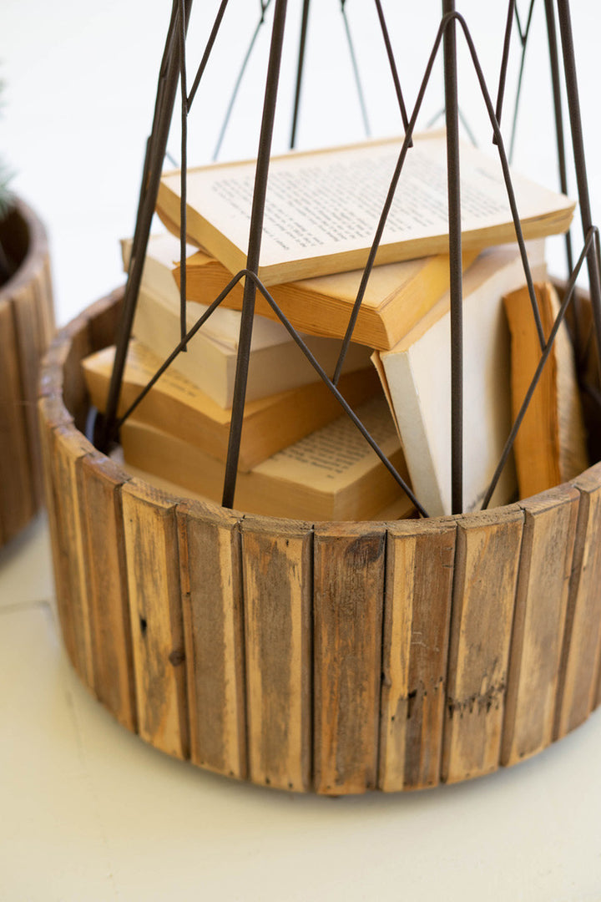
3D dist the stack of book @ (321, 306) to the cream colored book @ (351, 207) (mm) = 62
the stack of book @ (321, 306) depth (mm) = 599
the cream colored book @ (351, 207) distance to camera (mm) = 638
